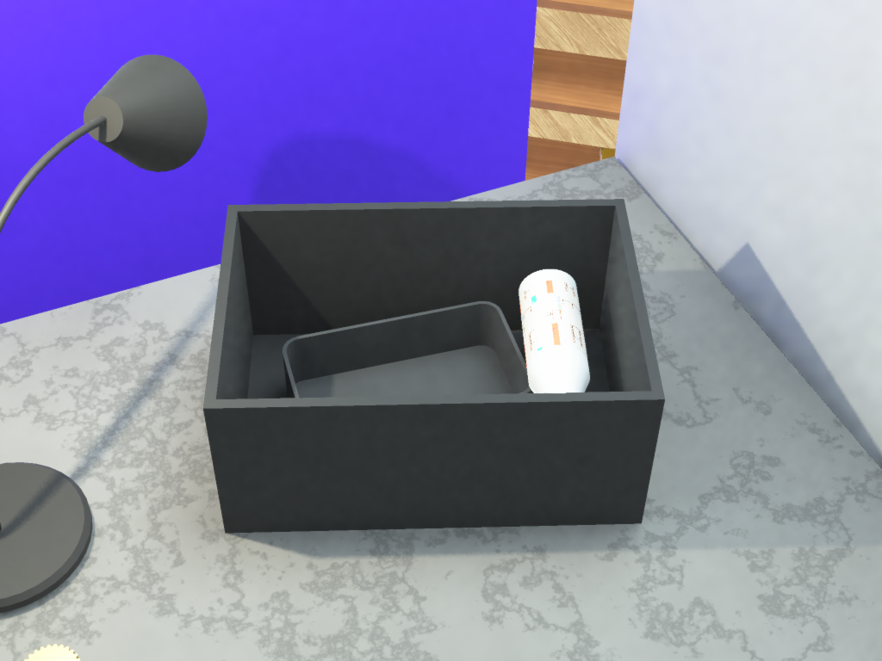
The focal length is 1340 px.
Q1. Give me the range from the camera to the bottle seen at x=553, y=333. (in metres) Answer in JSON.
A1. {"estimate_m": 1.24}

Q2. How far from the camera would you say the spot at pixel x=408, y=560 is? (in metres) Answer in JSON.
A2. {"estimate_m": 1.19}

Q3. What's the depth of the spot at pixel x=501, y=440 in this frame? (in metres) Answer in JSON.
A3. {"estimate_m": 1.14}

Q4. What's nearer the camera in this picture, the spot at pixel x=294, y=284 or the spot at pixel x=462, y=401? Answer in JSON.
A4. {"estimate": "spot at pixel x=462, y=401"}

